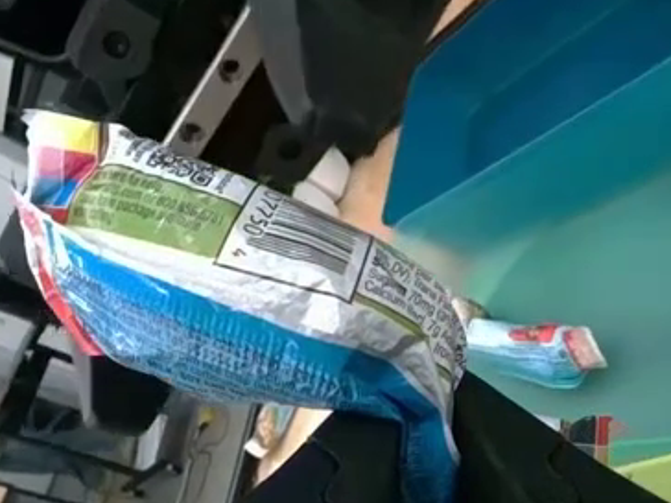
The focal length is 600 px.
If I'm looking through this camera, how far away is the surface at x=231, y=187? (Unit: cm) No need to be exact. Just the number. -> 9
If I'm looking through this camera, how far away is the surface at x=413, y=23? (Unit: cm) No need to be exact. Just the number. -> 13
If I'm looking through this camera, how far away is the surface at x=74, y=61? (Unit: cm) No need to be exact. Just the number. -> 16
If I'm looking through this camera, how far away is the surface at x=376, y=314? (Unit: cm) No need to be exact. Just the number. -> 9
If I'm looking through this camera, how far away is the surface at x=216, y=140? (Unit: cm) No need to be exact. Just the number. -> 17
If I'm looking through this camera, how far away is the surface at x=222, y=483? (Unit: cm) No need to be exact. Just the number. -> 263
